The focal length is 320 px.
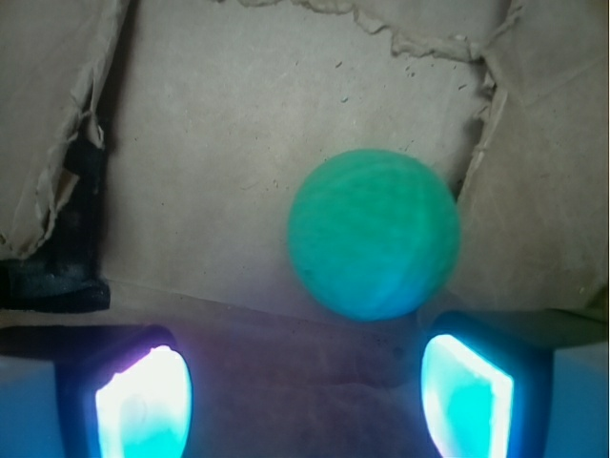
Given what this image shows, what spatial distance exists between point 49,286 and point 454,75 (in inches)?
5.50

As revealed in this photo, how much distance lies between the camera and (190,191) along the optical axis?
0.097 metres

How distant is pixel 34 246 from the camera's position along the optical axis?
0.072 meters

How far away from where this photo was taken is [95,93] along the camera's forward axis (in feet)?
0.269

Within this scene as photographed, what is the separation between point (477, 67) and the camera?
87mm

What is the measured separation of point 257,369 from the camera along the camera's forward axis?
0.098m

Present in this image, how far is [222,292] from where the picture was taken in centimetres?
10.2

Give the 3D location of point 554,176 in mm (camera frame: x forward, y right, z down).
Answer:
(87, 78, -17)

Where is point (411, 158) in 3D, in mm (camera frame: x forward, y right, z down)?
(91, 35, -21)

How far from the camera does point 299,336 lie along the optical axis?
102 mm

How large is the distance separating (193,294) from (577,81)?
13.4 centimetres

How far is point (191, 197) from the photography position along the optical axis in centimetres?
9.8

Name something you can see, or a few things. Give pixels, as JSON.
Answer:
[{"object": "green ball", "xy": [374, 234]}]

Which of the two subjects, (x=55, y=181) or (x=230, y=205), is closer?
(x=55, y=181)

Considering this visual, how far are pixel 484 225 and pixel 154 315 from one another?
0.107 metres

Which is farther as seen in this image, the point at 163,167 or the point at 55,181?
the point at 163,167

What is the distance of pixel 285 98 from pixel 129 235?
0.065 m
